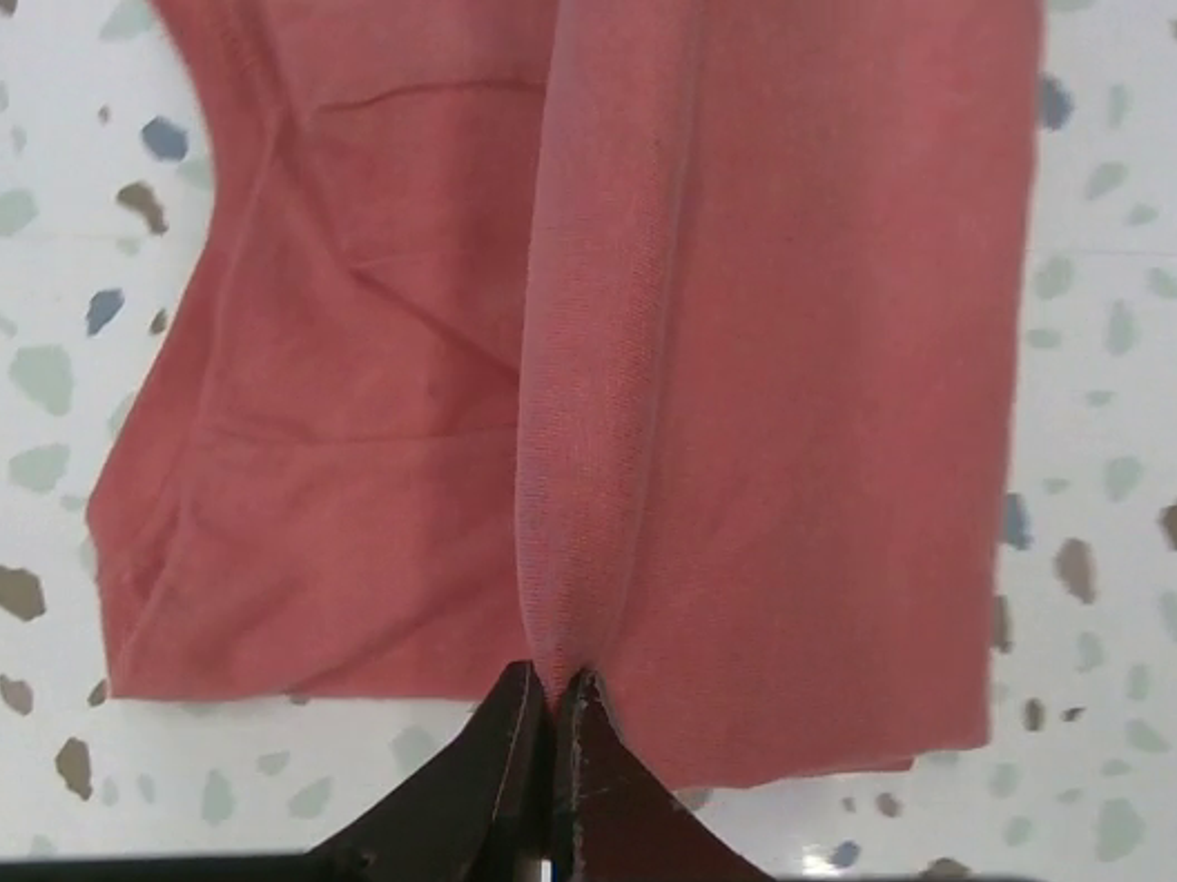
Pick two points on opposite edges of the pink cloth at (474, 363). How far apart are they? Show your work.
Actual span ≈ 25.9 cm
Opposite edges: (171, 339), (1008, 406)
Span in the image = √((1008 - 171)² + (406 - 339)²) = 840 px
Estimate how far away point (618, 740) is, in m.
0.11
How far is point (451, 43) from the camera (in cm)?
25.5
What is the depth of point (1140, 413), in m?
0.27
